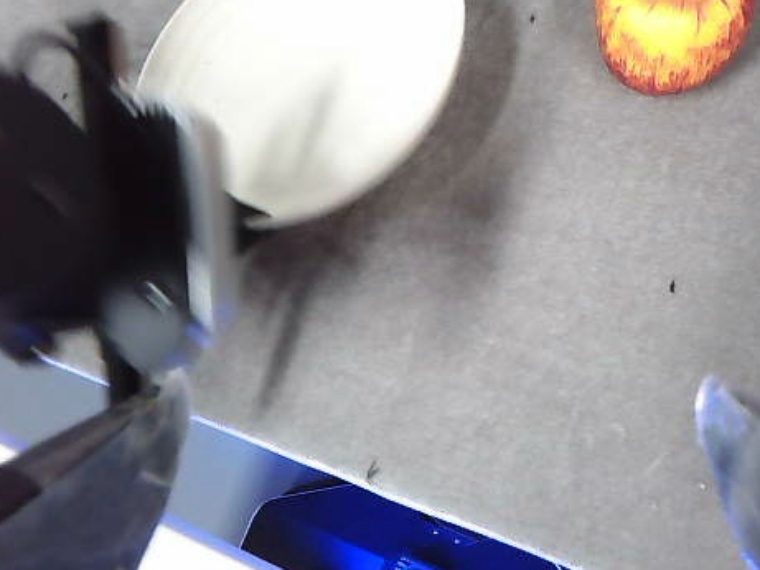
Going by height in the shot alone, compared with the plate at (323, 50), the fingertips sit lower.
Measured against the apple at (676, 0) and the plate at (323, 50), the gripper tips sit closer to the apple.
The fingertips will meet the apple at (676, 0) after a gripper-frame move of 0.094 m to the right, 0.059 m up and 0.209 m forward.
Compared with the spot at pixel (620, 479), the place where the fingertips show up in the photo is higher.
